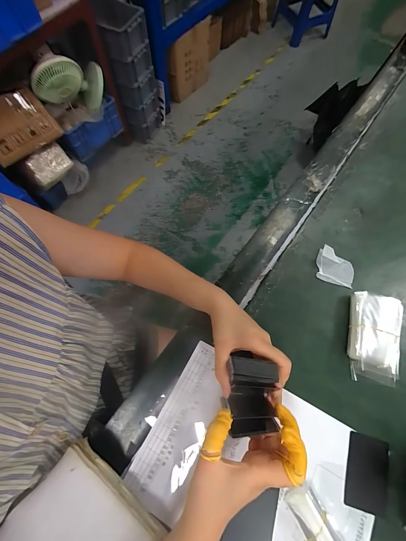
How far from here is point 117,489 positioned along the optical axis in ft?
0.925

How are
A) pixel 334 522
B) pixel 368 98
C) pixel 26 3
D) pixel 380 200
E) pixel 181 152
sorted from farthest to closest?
pixel 181 152, pixel 26 3, pixel 368 98, pixel 380 200, pixel 334 522

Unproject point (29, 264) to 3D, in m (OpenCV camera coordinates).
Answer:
(-0.170, -0.005, 0.237)

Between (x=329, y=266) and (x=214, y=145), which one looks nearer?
(x=329, y=266)

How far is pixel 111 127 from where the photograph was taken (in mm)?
1305

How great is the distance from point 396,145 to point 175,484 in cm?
73.8

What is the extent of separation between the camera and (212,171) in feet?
4.820

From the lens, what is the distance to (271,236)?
0.445 meters

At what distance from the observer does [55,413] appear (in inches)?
11.35

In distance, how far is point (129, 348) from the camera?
1.617 feet

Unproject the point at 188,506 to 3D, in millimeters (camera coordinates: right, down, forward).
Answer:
(-14, 230, 235)

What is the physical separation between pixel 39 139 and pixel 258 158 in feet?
3.895

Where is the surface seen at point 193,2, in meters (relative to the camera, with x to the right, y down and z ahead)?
(-0.057, -1.580, 1.424)

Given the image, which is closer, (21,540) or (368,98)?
(21,540)

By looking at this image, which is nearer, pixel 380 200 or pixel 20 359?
pixel 20 359

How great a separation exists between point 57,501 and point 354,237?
569mm

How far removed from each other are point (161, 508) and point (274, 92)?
240.4cm

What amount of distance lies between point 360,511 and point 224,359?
258 mm

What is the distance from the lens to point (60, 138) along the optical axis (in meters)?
1.107

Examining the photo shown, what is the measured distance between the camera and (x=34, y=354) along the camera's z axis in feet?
0.821

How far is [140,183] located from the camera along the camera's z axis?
1.375 metres

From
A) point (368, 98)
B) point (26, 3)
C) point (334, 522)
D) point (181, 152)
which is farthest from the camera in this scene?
point (181, 152)

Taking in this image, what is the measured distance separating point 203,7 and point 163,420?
84.38 inches
